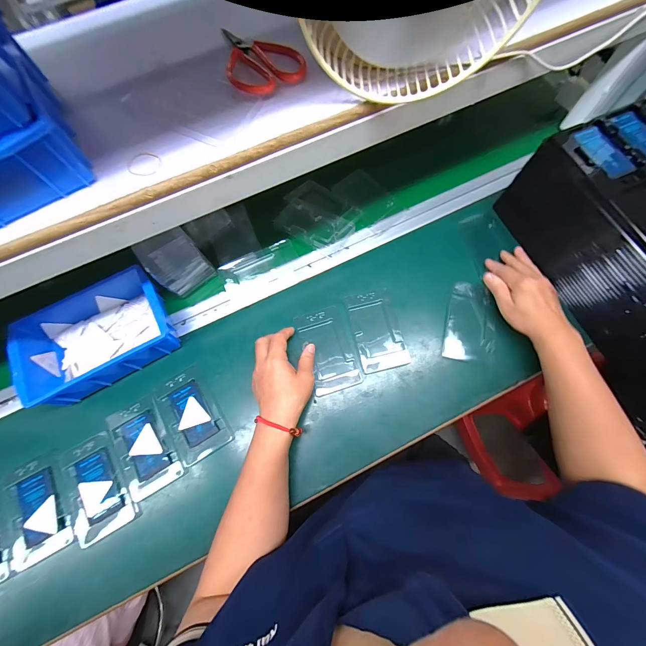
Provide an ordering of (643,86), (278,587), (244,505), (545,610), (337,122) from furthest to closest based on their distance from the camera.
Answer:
1. (643,86)
2. (244,505)
3. (337,122)
4. (278,587)
5. (545,610)

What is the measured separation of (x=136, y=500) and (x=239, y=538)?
0.177 meters

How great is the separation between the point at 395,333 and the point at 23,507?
0.574 metres

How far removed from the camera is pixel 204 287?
51.8 centimetres

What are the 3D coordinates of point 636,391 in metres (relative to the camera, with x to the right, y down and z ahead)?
(0.625, 0.136, 0.597)

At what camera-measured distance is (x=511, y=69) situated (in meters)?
0.363

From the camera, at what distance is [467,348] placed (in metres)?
0.460

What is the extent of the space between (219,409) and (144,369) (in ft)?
0.444

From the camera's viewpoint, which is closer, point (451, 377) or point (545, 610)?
point (545, 610)

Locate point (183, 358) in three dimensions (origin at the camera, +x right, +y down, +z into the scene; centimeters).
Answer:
(-21.7, 5.6, 46.5)

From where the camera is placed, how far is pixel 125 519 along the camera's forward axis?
0.402 metres

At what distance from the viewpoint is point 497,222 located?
0.525 m

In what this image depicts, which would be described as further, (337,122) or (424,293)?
(424,293)

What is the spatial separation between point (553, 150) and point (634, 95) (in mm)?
244

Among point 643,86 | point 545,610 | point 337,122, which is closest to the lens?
point 545,610

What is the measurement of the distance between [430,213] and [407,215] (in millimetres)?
41

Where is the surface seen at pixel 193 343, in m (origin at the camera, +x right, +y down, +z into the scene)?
(-0.206, 0.032, 0.478)

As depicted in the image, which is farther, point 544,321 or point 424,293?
point 424,293

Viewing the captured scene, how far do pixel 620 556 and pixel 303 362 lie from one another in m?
0.323

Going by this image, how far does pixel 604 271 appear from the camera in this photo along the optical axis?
1.361 ft

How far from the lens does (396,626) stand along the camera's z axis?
0.170 meters

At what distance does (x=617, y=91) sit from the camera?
1.616ft

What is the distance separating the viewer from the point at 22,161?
0.242m
